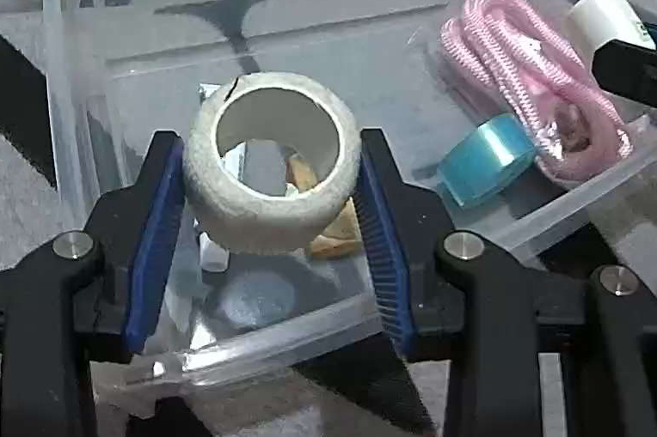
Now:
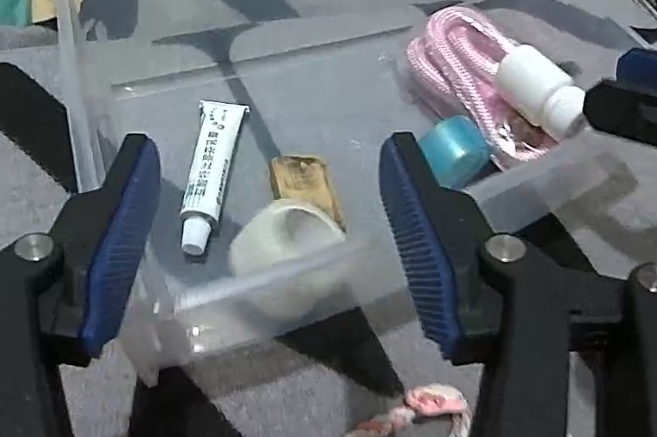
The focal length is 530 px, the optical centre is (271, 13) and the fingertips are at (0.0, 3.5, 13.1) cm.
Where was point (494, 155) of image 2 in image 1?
[539, 159]
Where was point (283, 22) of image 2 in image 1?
out of view
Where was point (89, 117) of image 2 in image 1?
[75, 96]
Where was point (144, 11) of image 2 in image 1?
out of view
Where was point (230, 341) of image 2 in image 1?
[239, 368]
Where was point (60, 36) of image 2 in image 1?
[45, 2]
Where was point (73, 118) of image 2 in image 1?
[55, 97]
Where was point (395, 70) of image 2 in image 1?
[425, 54]
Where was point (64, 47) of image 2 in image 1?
[50, 15]
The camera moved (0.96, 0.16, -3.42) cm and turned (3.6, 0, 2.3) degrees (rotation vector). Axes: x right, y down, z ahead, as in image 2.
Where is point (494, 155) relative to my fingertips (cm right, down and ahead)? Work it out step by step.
Same point in image 1: (539, 159)
Lens distortion: too large to triangulate
Depth by eye ≈ 22.5 cm
Right of the camera ≈ 10.4 cm
Down from the camera ≈ 6.6 cm
Offset = (right, down, depth) − fingertips = (10.4, 6.6, 22.5) − (0.0, 3.5, 13.1) = (10.4, 3.1, 9.4) cm
Between the fingers? no
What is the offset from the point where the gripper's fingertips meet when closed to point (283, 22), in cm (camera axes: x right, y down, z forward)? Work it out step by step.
Same point in image 1: out of view, so can't triangulate
Depth by eye ≈ 29.9 cm
Right of the camera = (x − centre x) × depth / focal length = (283 − 271) × 29.9 / 530 = 0.7 cm
Down from the camera = (y − centre y) × depth / focal length = (22 − 13) × 29.9 / 530 = 0.5 cm
Offset = (right, down, depth) − fingertips = (0.7, 0.5, 29.9) − (0.0, 3.5, 13.1) = (0.7, -3.0, 16.8) cm
Between the fingers? no
